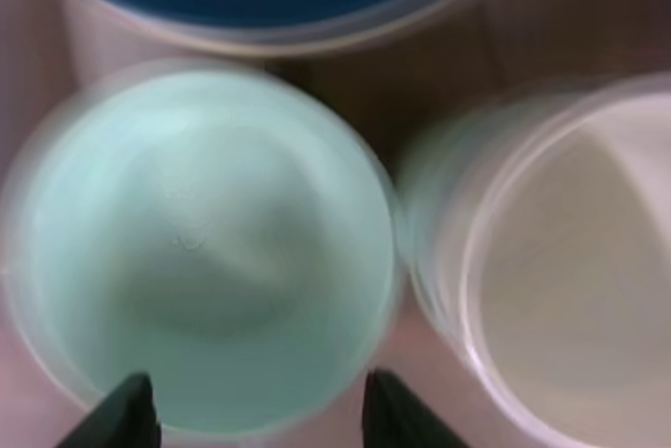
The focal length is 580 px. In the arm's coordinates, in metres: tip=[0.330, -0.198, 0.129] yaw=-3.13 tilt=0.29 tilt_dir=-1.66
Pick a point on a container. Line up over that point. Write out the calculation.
Container: pixel (199, 240)
Spot straight below the gripper: (253, 221)
Gap right in the image ≈ -0.022 m
Gap up in the image ≈ -0.008 m
Image right, in the arm's axes = (cos(yaw), sin(yaw)) = (cos(-3.13), sin(-3.13)) = (-1.000, -0.012)
Image up, in the arm's axes = (-sin(yaw), cos(yaw)) = (0.012, -1.000)
Move = gap right * image right + gap up * image up = -0.022 * (-1.000, -0.012) + (-0.008) * (0.012, -1.000) = (0.022, 0.008) m
New position = tip + move = (0.330, -0.198) + (0.022, 0.008) = (0.352, -0.190) m
Length of the move = sqrt(0.022^2 + 0.008^2) = 0.023 m
Lined up before moving (within 0.02 m)? 0.023 >= 0.02, so no
